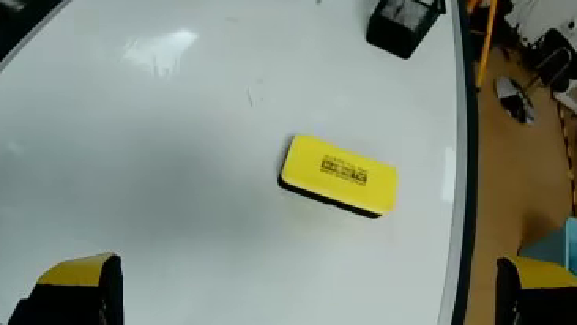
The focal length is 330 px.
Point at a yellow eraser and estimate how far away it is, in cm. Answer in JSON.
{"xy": [323, 172], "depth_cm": 30.1}
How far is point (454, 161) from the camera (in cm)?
38.5
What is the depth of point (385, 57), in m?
0.454
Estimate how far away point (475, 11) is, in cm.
189.2
